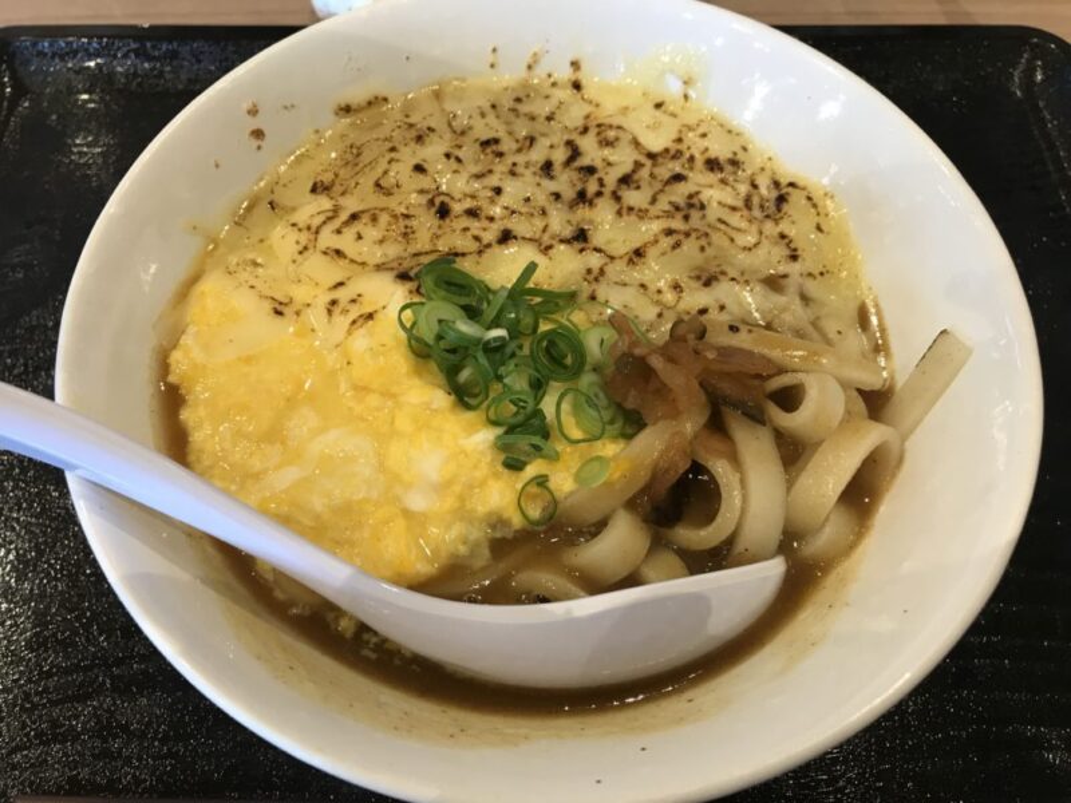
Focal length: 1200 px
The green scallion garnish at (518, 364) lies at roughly twenty-seven centimetres from the camera.
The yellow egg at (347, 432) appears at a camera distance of twenty-seven centimetres.
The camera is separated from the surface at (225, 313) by twenty-eight centimetres.
